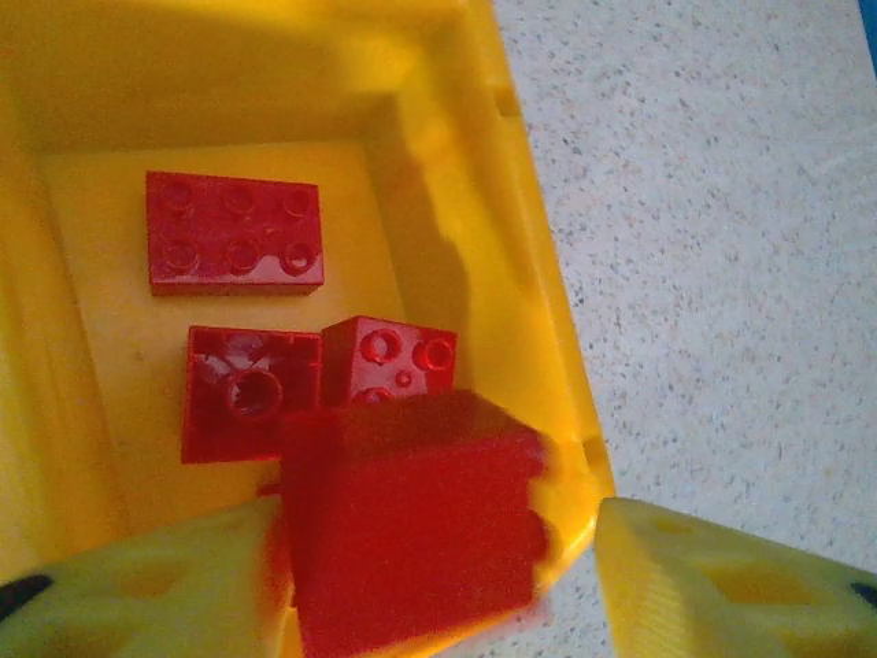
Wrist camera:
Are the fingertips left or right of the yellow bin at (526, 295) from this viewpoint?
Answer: left
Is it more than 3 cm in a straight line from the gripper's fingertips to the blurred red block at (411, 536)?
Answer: no
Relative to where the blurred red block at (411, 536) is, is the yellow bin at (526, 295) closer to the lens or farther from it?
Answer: farther
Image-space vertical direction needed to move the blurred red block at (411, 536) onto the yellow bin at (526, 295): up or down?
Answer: up
